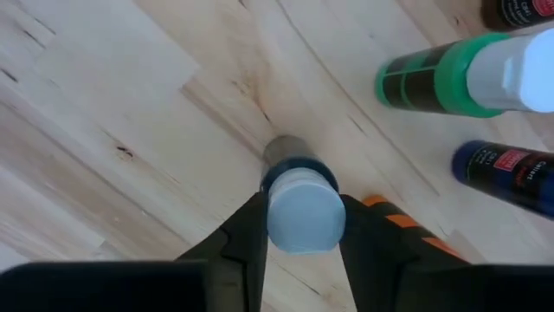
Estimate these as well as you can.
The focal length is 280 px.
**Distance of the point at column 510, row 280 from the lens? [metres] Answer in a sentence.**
The estimated depth of the point at column 510, row 280 from the camera is 0.035 metres.

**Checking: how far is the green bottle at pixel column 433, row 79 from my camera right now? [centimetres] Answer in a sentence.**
Looking through the camera, the green bottle at pixel column 433, row 79 is about 12.6 centimetres away.

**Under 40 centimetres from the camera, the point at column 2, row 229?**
yes

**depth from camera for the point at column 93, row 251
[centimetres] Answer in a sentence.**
The estimated depth of the point at column 93, row 251 from the camera is 19.3 centimetres.

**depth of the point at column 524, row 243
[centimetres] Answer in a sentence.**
Looking through the camera, the point at column 524, row 243 is about 22.3 centimetres away.

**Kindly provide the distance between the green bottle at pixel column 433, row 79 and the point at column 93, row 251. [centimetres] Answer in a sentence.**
Measured in 3D, the distance from the green bottle at pixel column 433, row 79 to the point at column 93, row 251 is 23.3 centimetres.

